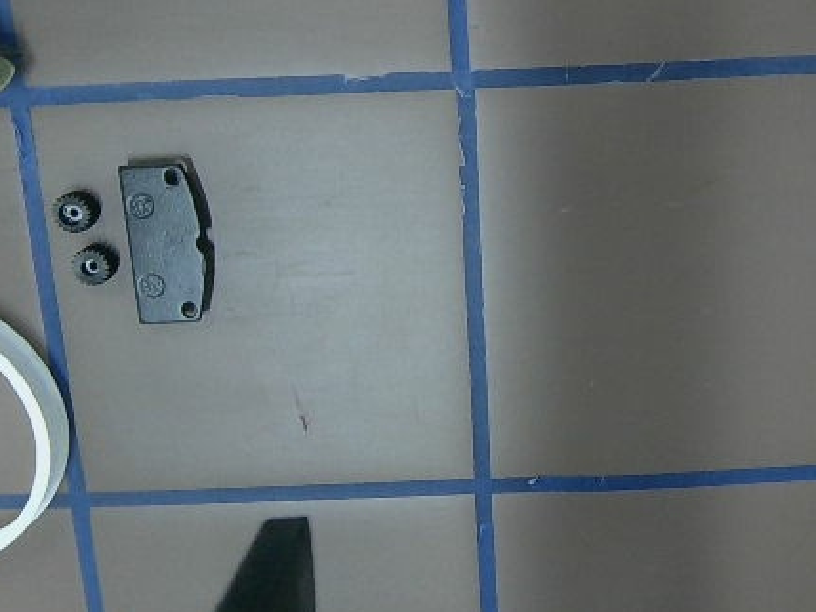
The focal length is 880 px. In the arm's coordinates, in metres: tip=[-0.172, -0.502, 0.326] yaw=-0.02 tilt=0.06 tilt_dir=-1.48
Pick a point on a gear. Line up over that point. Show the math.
Gear: at (96, 260)
Spot straight below the gripper: (529, 216)
Error right in the image ≈ -0.237 m
Error up in the image ≈ -0.019 m
Image right, in the arm's axes = (cos(yaw), sin(yaw)) = (cos(-0.02), sin(-0.02)) = (1.000, -0.020)
Image up, in the arm's axes = (-sin(yaw), cos(yaw)) = (0.020, 1.000)
Move = error right * image right + error up * image up = -0.237 * (1.000, -0.020) + (-0.019) * (0.020, 1.000) = (-0.237, -0.014) m
Target = tip + move = (-0.172, -0.502) + (-0.237, -0.014) = (-0.409, -0.516) m
Distance to move = sqrt((-0.237)^2 + (-0.014)^2) = 0.237 m
Lined up before the move (within 0.02 m)? 0.237 >= 0.02, so no
